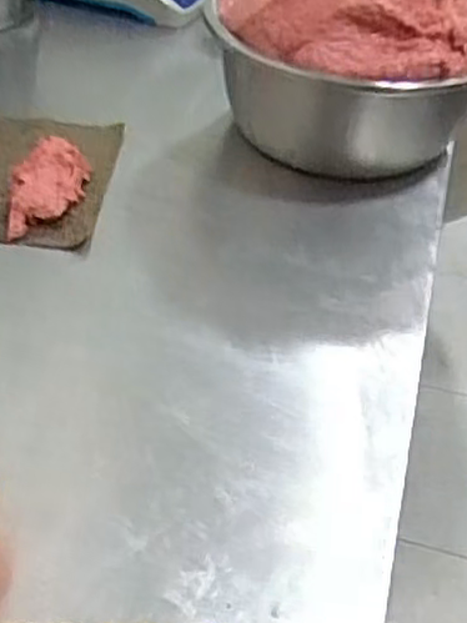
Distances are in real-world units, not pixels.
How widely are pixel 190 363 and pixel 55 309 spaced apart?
0.390 ft

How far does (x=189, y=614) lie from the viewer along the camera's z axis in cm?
45.5

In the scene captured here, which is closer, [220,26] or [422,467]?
[220,26]

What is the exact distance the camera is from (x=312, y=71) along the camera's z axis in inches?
28.06

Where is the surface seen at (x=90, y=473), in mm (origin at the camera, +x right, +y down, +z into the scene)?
(-95, 108, 528)

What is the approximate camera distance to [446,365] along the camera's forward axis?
5.800 feet

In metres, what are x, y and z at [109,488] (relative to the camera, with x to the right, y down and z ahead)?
(-0.081, 0.116, 0.520)

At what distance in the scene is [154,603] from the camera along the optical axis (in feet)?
1.497

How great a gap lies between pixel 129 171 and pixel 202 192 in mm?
73

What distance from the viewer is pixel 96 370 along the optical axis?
1.935 feet

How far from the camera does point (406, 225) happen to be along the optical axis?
2.490ft

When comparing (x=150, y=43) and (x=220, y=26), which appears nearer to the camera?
(x=220, y=26)

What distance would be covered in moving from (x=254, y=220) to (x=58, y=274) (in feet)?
0.612

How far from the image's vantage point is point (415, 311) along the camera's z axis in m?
0.678

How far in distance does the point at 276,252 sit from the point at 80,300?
6.90 inches

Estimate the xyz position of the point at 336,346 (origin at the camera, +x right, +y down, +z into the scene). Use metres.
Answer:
(0.078, 0.028, 0.635)

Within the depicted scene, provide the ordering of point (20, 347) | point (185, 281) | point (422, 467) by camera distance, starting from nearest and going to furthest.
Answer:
point (20, 347) < point (185, 281) < point (422, 467)

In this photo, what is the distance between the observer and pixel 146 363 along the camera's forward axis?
0.605 m

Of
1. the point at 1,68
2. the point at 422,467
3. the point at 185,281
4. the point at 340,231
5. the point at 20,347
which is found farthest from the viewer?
the point at 422,467

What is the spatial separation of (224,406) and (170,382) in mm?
45

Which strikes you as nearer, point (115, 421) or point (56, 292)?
point (115, 421)

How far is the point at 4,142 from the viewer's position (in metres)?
0.797

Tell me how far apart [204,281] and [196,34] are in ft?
1.470
